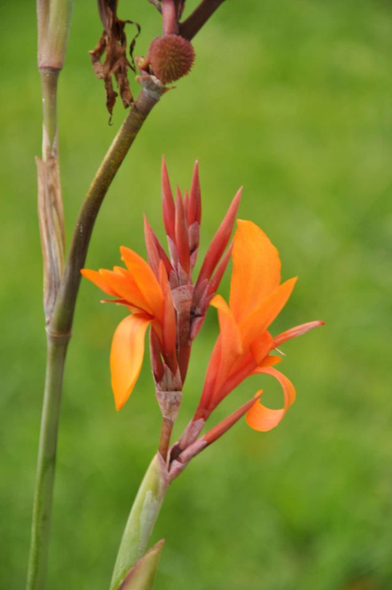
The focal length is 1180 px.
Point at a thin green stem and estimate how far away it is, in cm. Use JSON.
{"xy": [92, 211], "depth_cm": 59.4}
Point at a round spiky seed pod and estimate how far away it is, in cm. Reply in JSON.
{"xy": [171, 57], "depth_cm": 54.3}
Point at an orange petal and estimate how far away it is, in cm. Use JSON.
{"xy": [252, 268], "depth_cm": 59.2}
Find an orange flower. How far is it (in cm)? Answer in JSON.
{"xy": [250, 327], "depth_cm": 58.8}
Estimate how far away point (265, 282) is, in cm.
59.3
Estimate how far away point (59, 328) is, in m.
0.643
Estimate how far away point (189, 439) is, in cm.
62.1
